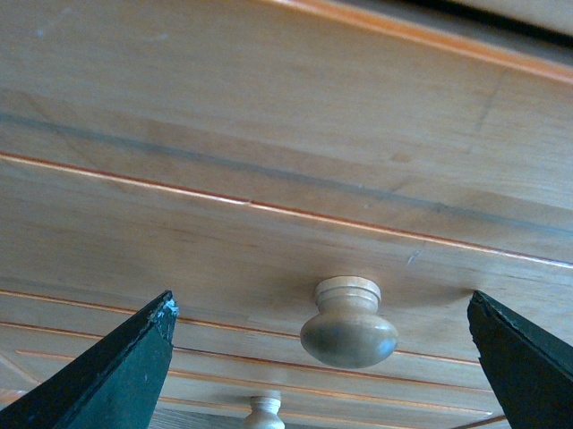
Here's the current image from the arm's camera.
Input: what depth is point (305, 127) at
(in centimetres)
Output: Looks like 6.0 centimeters.
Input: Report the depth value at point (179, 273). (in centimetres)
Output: I'd estimate 10.1 centimeters.
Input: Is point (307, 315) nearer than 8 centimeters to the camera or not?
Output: No.
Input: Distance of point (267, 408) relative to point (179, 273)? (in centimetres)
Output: About 14.6 centimeters, straight-line.
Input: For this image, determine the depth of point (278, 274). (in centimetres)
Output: Estimated at 9.8 centimeters.
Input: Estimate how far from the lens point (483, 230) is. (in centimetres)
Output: 7.7 centimeters.
